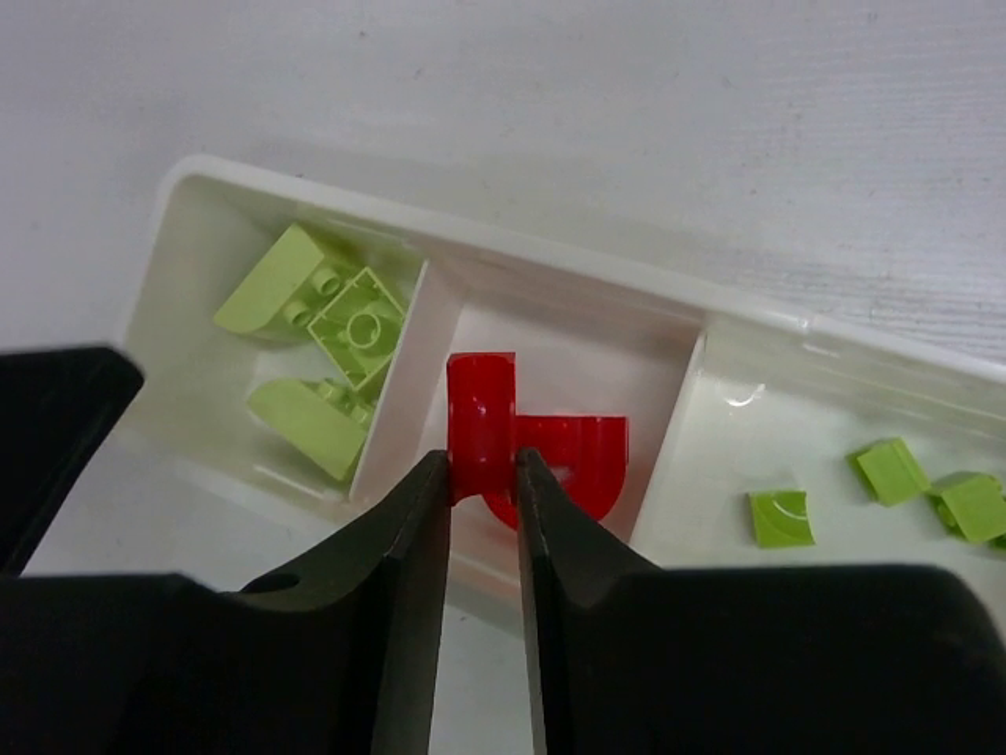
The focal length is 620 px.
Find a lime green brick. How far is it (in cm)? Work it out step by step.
Location: (780, 518)
Edge pixels: (777, 491), (784, 545)
Span in the image = √((784 − 777)² + (545 − 491)²) = 54 px
True span ≈ 1.7 cm
Depth = focal length × true span / span in the image = 620 × 1.7 / 54 = 19.5 cm
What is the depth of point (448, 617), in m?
0.229
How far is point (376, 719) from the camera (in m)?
0.066
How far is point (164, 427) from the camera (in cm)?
21.1
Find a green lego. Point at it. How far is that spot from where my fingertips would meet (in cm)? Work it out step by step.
Where the fingertips would meet: at (484, 462), depth ≈ 14.9 cm
Green lego: at (299, 276), depth ≈ 21.5 cm
Ahead = object depth − fingertip depth = 21.5 − 14.9 = 6.6 cm
Right of the fingertips ≈ -6.6 cm
Down from the fingertips ≈ -5.6 cm
Distance = √(ahead² + right² + down²) = √(6.6² + (-6.6)² + (-5.6)²) = 10.9 cm
